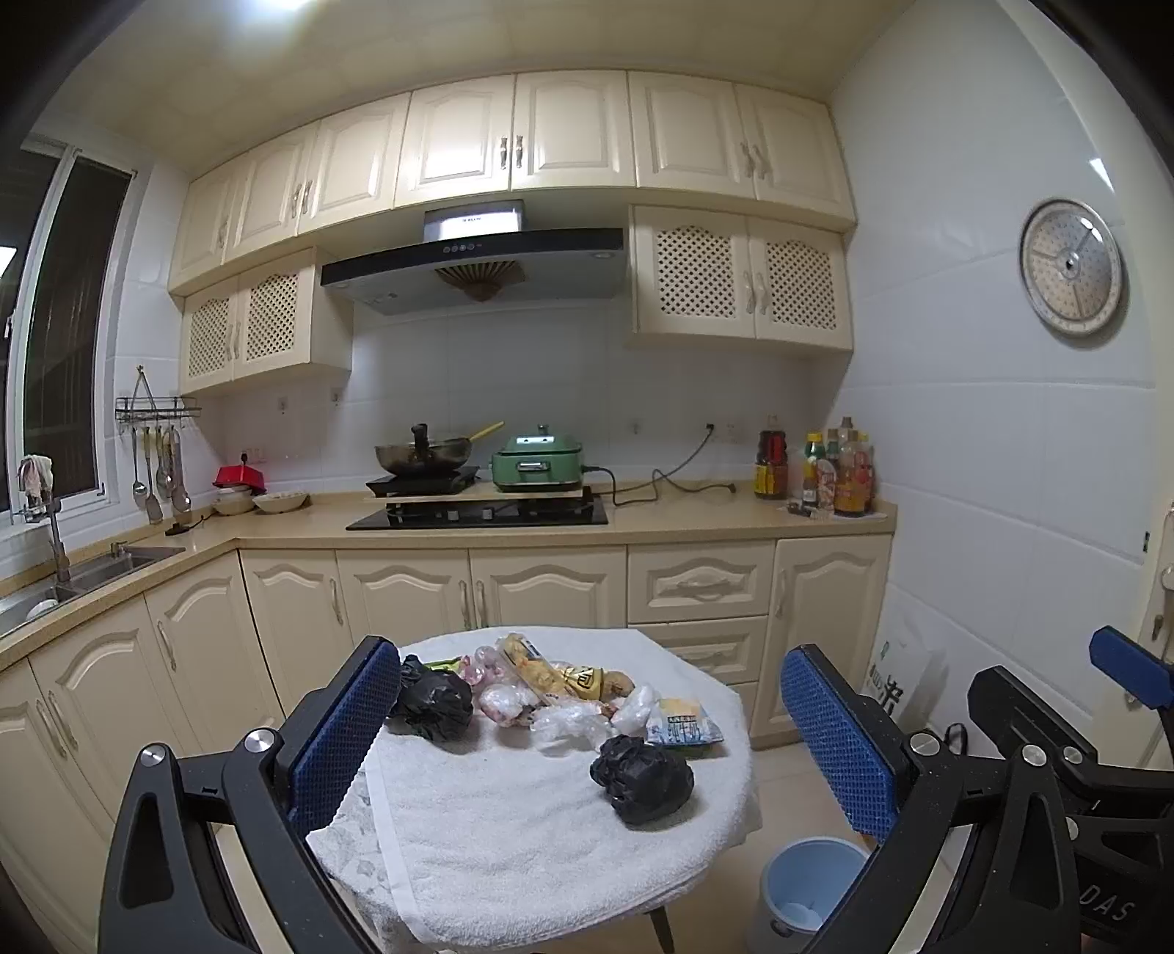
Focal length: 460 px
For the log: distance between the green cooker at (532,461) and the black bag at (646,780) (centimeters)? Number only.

93.8

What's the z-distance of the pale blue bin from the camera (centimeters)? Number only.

69.3

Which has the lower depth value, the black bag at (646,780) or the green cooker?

black bag

